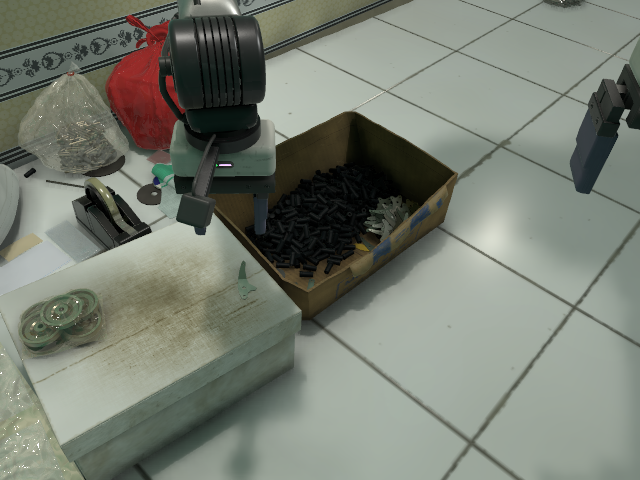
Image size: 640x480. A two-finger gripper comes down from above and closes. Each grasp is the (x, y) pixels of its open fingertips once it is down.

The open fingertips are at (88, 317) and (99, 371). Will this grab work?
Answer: No

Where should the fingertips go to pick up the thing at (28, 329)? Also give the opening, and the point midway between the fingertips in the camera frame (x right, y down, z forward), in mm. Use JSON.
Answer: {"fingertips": [[46, 298], [59, 357]], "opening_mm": 90, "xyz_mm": [-300, 97, 630]}

